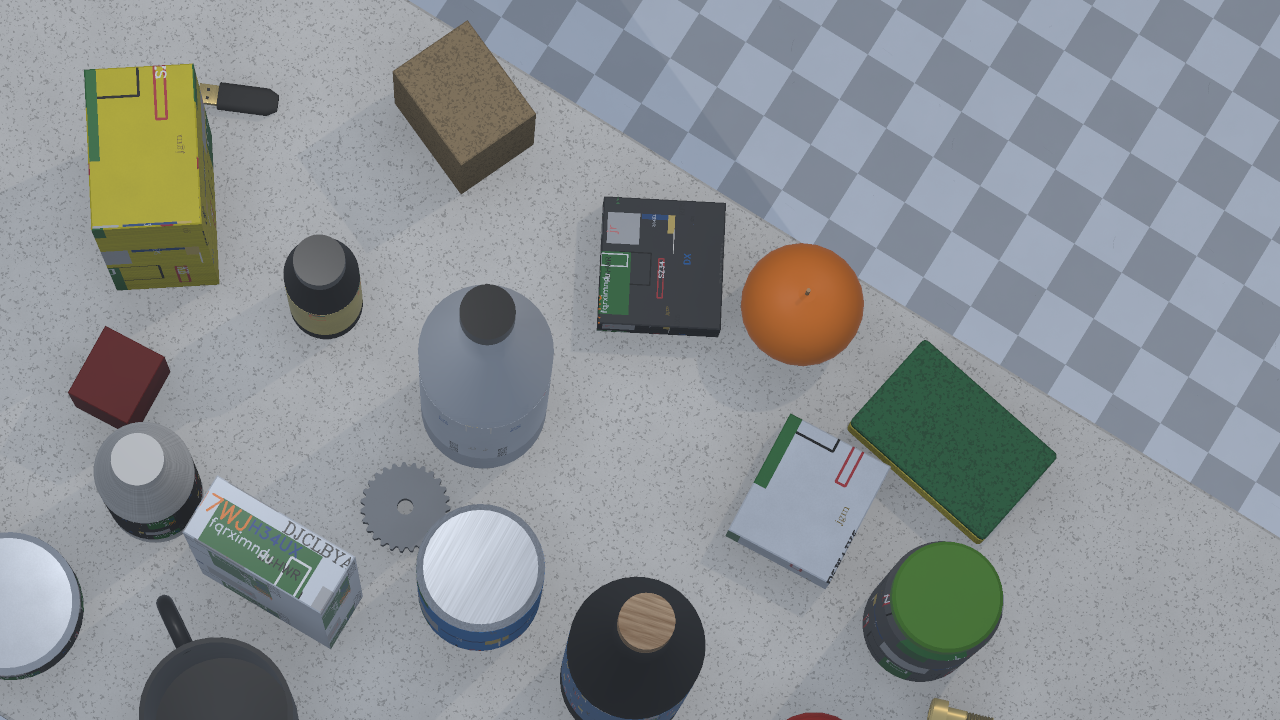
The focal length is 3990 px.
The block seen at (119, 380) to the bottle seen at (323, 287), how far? Around 0.15 metres
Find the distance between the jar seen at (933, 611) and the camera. Around 2.25 metres
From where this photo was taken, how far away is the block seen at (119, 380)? Around 2.35 metres
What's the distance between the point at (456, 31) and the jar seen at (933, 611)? Around 0.45 metres
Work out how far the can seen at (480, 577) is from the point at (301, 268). Around 0.21 metres
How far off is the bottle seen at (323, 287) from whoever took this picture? Around 2.30 metres
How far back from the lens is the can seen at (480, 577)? Around 2.28 metres
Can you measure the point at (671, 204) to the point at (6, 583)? Around 0.46 metres
